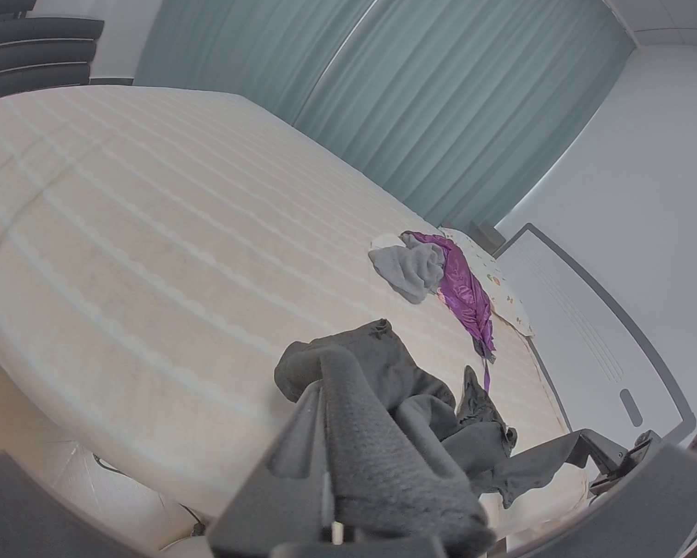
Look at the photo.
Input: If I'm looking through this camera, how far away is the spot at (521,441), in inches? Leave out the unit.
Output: 17.7
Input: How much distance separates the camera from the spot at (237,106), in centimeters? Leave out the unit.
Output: 88.9
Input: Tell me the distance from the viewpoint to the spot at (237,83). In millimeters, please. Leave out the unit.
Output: 1271
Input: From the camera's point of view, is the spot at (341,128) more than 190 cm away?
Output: Nope
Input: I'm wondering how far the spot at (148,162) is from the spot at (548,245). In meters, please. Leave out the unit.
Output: 1.753
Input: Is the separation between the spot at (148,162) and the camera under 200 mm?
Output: Nope
